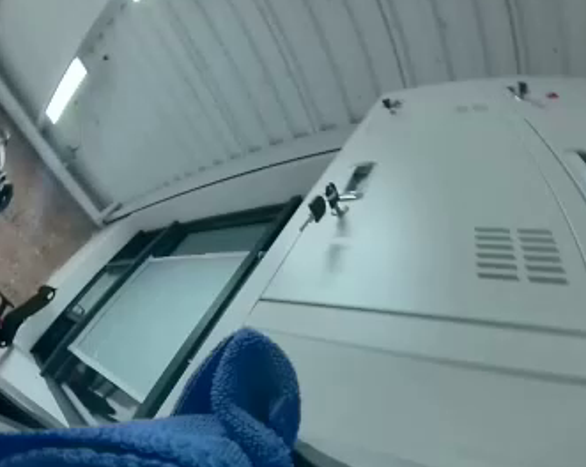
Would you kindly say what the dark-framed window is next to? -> The dark-framed window is next to the pale metal cabinet.
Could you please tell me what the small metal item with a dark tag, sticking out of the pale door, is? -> It looks like a key in the door's lock.
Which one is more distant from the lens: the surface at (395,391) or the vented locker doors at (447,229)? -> the vented locker doors at (447,229)
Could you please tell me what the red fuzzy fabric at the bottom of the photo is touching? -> The fuzzy fabric is blue, not red.
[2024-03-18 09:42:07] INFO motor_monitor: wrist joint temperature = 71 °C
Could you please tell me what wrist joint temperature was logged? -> The logged wrist joint temperature was 71 °C.
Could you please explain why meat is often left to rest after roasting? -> Resting lets the juices settle back through the meat, so less is lost when it is carved.
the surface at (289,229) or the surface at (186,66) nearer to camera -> the surface at (289,229)
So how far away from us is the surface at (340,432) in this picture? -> around 12cm
